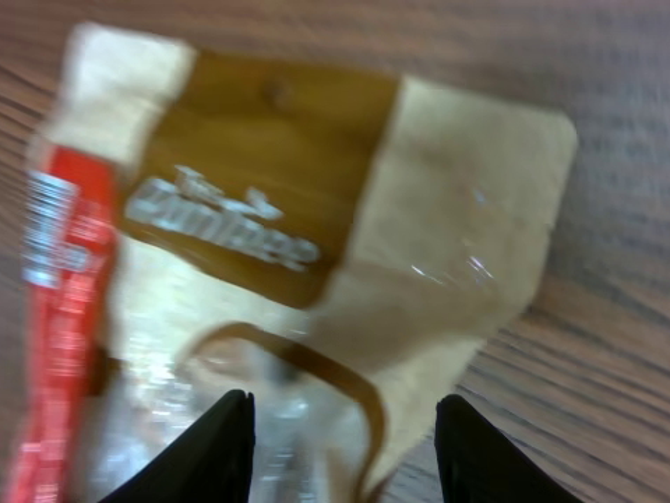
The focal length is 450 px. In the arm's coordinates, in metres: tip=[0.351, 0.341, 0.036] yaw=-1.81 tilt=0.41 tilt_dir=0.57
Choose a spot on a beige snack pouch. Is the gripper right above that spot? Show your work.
Beige snack pouch: at (339, 197)
Where the gripper would land: (376, 370)
Offset right in the picture ≈ -0.010 m
Offset up in the picture ≈ 0.045 m
Picture right, in the arm's axes = (cos(yaw), sin(yaw)) = (cos(-1.81), sin(-1.81)) = (-0.237, -0.972)
Picture up, in the arm's axes = (-sin(yaw), cos(yaw)) = (0.972, -0.237)
Move = offset right × picture right + offset up × picture up = -0.010 × (-0.237, -0.972) + 0.045 × (0.972, -0.237) = (0.046, -0.001) m
Target = tip + move = (0.351, 0.341) + (0.046, -0.001) = (0.397, 0.340) m
Length of the move = √(0.046² + (-0.001)²) = 0.046 m
Lined up (within 0.02 m)? 0.046 ≥ 0.02, so no
